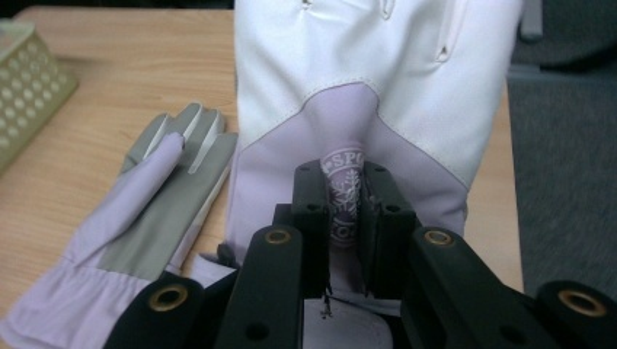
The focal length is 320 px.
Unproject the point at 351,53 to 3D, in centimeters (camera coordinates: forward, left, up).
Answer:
(9.6, -1.3, 3.7)

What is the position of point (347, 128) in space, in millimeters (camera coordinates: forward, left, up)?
(95, -12, 14)

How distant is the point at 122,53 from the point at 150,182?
305 millimetres

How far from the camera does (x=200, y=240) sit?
11.06 inches

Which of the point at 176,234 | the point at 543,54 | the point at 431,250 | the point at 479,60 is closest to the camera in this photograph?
the point at 431,250

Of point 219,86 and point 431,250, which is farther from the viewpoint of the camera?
point 219,86

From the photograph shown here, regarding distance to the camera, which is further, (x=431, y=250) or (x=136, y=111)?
(x=136, y=111)

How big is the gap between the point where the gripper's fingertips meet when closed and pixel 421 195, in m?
0.033

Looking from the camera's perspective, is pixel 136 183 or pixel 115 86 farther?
pixel 115 86

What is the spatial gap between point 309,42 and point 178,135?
203 mm

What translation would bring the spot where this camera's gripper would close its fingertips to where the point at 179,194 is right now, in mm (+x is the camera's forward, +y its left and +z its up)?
(167, 122, -11)

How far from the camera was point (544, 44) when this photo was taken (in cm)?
119.2

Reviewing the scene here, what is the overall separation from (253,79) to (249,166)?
33 millimetres

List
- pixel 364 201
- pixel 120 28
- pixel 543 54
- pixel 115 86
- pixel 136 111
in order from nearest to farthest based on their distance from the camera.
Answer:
pixel 364 201
pixel 136 111
pixel 115 86
pixel 120 28
pixel 543 54

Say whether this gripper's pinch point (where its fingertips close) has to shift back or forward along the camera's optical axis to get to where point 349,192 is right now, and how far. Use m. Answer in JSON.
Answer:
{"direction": "back", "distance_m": 0.018}

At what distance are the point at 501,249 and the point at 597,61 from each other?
3.935 feet

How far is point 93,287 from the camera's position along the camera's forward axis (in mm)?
236

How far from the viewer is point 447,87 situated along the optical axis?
0.360ft

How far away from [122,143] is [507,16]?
1.241 ft

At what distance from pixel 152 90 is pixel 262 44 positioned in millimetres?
355

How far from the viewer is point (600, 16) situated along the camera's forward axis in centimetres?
123.1

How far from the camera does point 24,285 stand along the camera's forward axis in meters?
0.282

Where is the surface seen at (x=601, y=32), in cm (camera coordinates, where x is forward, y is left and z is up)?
(118.6, -110.4, 53.3)

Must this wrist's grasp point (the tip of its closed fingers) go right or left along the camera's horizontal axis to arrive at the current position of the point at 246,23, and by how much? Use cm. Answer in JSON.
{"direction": "left", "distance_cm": 3.0}

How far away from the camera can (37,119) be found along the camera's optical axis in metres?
0.386

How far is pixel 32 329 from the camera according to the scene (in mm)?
226

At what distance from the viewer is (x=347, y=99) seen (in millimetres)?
94
